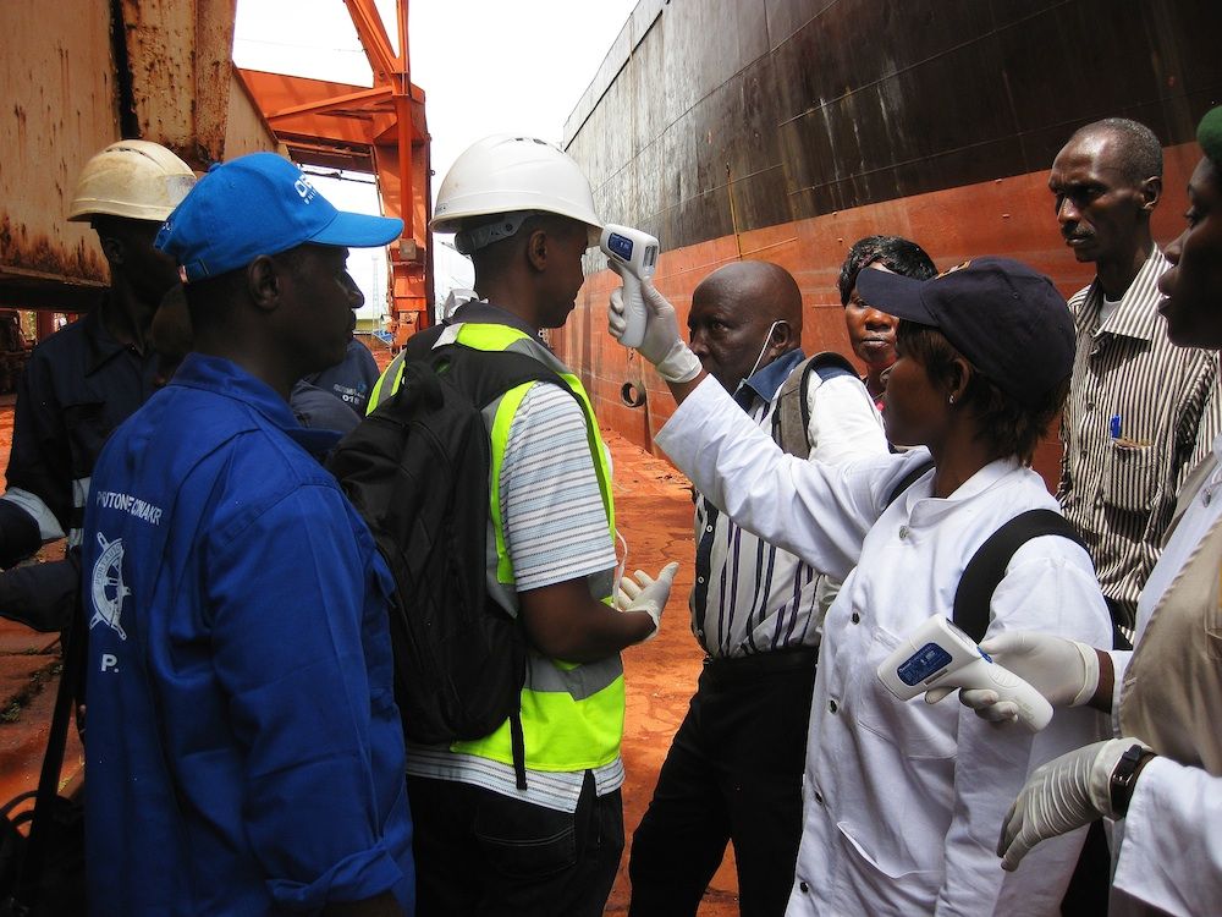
### How long is the black backpack located at x=441, y=539? Report lengths in m. A rough figure will do.
0.5

### i need the depth for the yellow hard hat located at x=131, y=182
Report lengths in m. A rough figure will do.
2.2

### Let me check the distance from the yellow hard hat located at x=131, y=182 to the blue baseball cap located at x=259, y=217. Report lengths in m. A rough figure will do.
0.9

### Of the blue baseball cap located at x=259, y=217 and the white hard hat located at x=513, y=186, which is a longer way from the camera?
white hard hat

### What is the Euclidean distance between the black backpack located at x=441, y=539 and the infrared thermometer located at x=957, y=670? Report lengths in m. A rough figure will do.
0.6

### What distance is the black backpack located at x=441, y=539 from the camera at? Report lengths in m. A rough figure will do.
1.5

